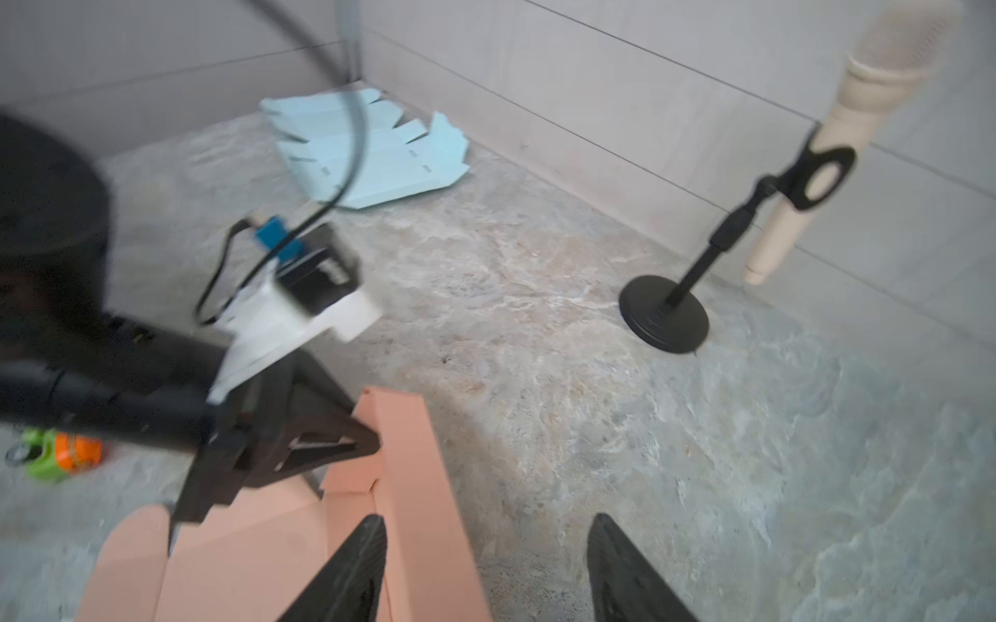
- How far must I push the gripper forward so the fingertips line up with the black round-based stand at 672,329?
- 318 mm
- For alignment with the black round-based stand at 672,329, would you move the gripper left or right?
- right
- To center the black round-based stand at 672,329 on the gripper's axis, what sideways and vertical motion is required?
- 239 mm right and 98 mm down
